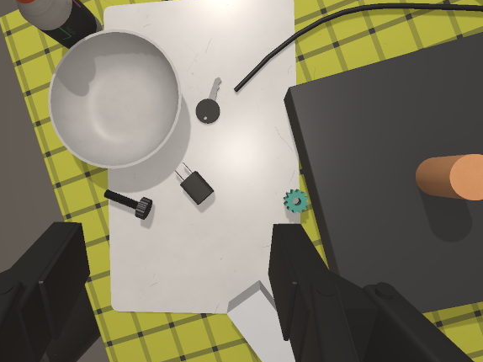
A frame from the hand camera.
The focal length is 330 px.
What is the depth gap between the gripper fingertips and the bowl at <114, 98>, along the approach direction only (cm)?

Around 28.9 cm.

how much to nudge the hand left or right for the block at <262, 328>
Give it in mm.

Right by 64 mm.

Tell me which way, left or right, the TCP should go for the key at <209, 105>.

Right.

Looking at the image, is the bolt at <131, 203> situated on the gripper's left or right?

Left.

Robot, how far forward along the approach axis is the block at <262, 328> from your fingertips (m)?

Around 0.144 m.

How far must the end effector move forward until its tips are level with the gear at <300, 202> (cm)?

Around 20.4 cm.

